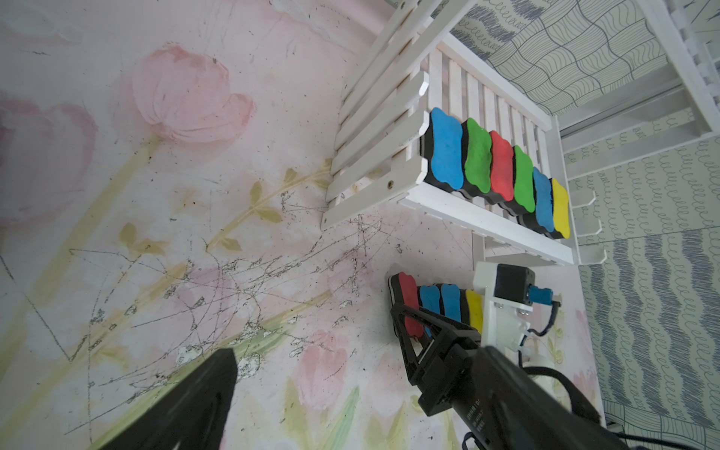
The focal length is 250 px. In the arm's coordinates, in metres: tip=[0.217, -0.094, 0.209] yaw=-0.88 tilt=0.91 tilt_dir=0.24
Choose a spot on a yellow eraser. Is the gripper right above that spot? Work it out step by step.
Yellow eraser: pixel (473, 312)
Going straight down, the gripper lands at: (262, 328)
Error right in the image: about 0.301 m
Error up in the image: about 0.012 m
Image right, in the arm's axes = (cos(yaw), sin(yaw)) = (cos(-0.88), sin(-0.88)) = (0.637, -0.771)
Image up, in the arm's axes = (-sin(yaw), cos(yaw)) = (0.771, 0.637)
Move = error right * image right + error up * image up = 0.301 * (0.637, -0.771) + 0.012 * (0.771, 0.637) = (0.201, -0.224) m
Goal = tip + move = (0.217, -0.094) + (0.201, -0.224) = (0.418, -0.318) m
Distance to move = sqrt(0.201^2 + (-0.224)^2) = 0.301 m
Lined up (within 0.02 m)? 0.301 >= 0.02, so no
